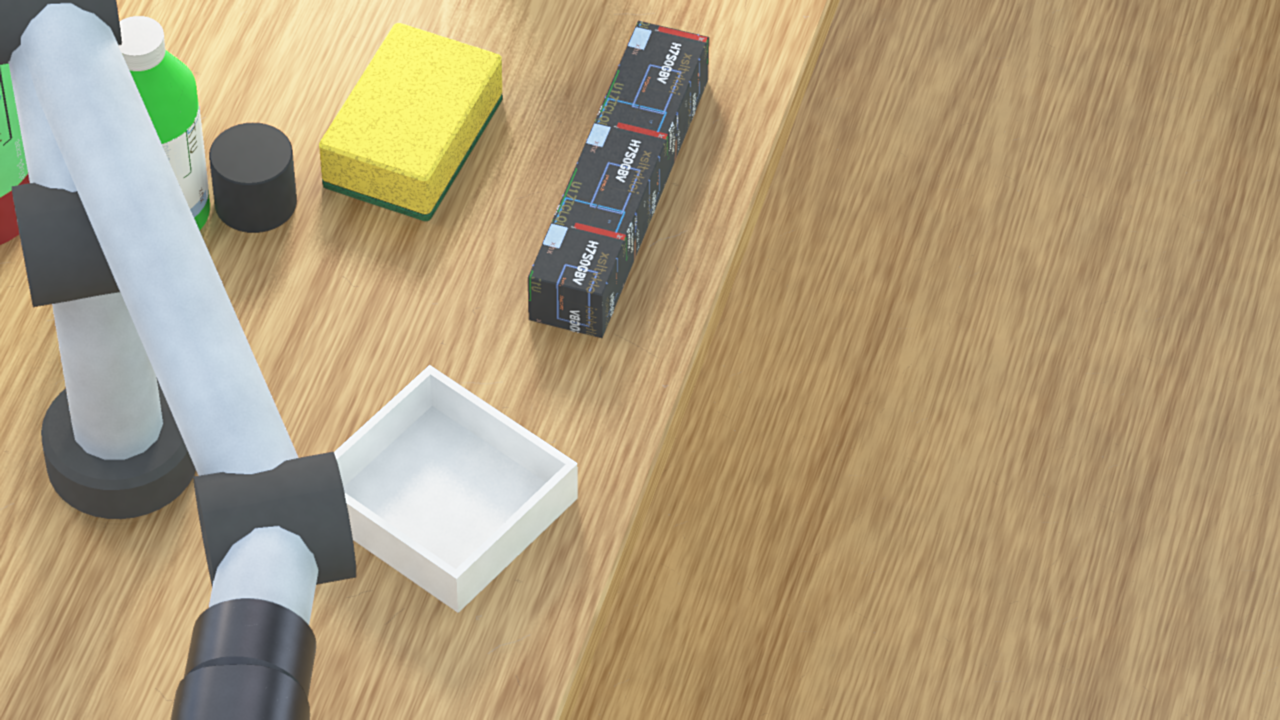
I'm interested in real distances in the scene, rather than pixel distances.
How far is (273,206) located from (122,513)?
0.227m

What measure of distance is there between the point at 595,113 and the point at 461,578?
372 millimetres

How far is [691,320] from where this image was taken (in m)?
2.381

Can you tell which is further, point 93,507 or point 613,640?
point 613,640

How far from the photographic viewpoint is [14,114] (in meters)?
2.351

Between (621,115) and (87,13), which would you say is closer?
(87,13)

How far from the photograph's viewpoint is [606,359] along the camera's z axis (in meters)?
2.363

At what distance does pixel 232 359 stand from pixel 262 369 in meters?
0.290

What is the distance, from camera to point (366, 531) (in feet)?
7.427

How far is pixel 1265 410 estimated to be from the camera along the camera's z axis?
10.611 ft

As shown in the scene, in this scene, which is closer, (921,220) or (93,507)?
(93,507)

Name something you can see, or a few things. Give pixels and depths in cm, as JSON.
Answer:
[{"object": "box", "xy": [618, 180], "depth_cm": 239.4}, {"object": "sponge", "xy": [411, 122], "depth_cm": 242.3}]

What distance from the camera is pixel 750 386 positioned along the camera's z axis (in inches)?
127.80

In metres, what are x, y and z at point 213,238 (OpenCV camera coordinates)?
(-0.250, -0.071, 2.418)

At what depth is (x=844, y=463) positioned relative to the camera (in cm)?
319.9

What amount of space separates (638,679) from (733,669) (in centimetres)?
7.2

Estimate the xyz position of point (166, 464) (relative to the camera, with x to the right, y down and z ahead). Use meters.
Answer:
(-0.261, 0.058, 2.271)

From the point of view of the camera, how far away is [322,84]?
8.184 feet
